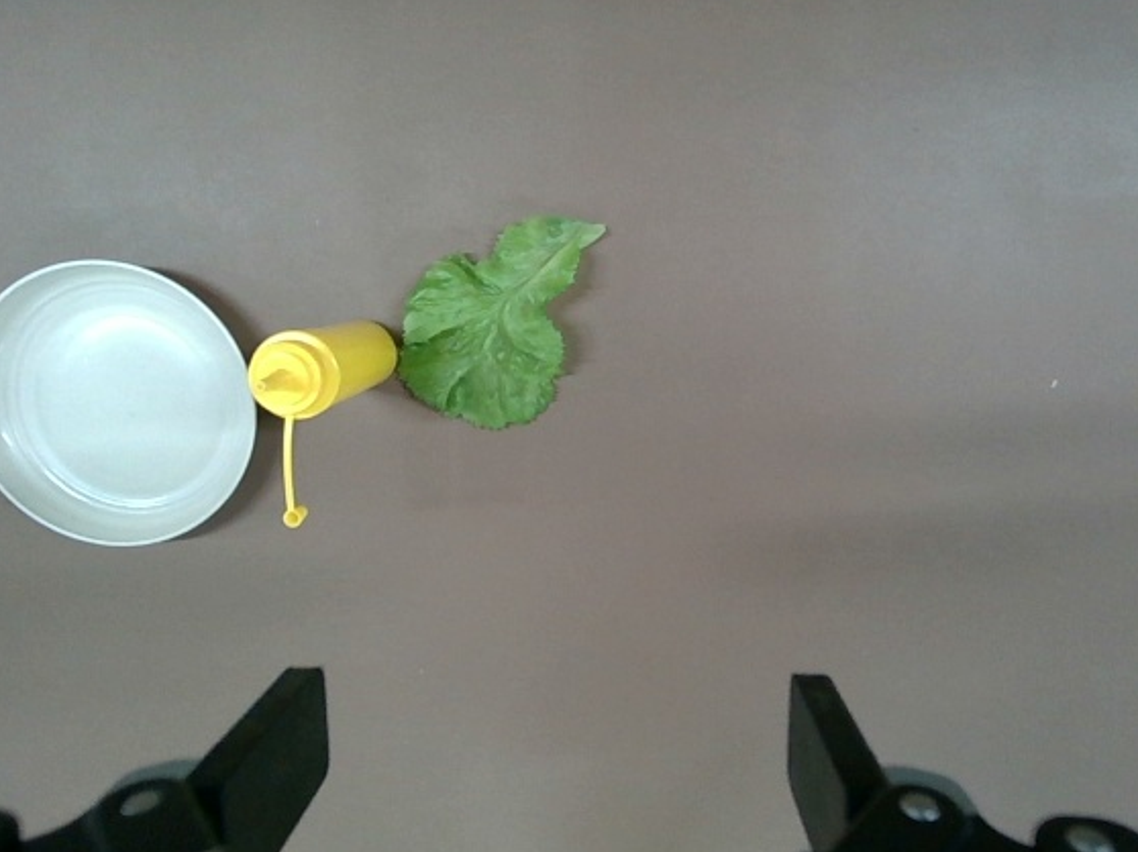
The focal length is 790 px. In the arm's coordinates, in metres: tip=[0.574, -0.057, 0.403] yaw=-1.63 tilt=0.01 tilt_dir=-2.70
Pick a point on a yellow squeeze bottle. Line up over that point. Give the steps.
Yellow squeeze bottle: at (311, 369)
Spot straight below the gripper: (592, 416)
Gap right in the picture: about -0.143 m
Gap up in the picture: about 0.048 m
Picture right, in the arm's axes = (cos(yaw), sin(yaw)) = (cos(-1.63), sin(-1.63)) = (-0.059, -0.998)
Picture up, in the arm's axes = (-sin(yaw), cos(yaw)) = (0.998, -0.059)
Move = gap right * picture right + gap up * picture up = -0.143 * (-0.059, -0.998) + 0.048 * (0.998, -0.059) = (0.056, 0.140) m
Target = tip + move = (0.574, -0.057) + (0.056, 0.140) = (0.630, 0.083) m
Length of the move = sqrt(0.056^2 + 0.140^2) = 0.151 m
Lined up before moving (within 0.02 m)? 0.151 >= 0.02, so no
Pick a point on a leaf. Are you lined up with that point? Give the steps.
Leaf: at (482, 345)
Spot straight below the gripper: (592, 416)
Gap right in the picture: about -0.074 m
Gap up in the picture: about 0.053 m
Picture right, in the arm's axes = (cos(yaw), sin(yaw)) = (cos(-1.63), sin(-1.63)) = (-0.059, -0.998)
Picture up, in the arm's axes = (-sin(yaw), cos(yaw)) = (0.998, -0.059)
Move = gap right * picture right + gap up * picture up = -0.074 * (-0.059, -0.998) + 0.053 * (0.998, -0.059) = (0.057, 0.071) m
Target = tip + move = (0.574, -0.057) + (0.057, 0.071) = (0.631, 0.014) m
Length of the move = sqrt(0.057^2 + 0.071^2) = 0.091 m
Lined up (within 0.02 m)? 0.091 >= 0.02, so no
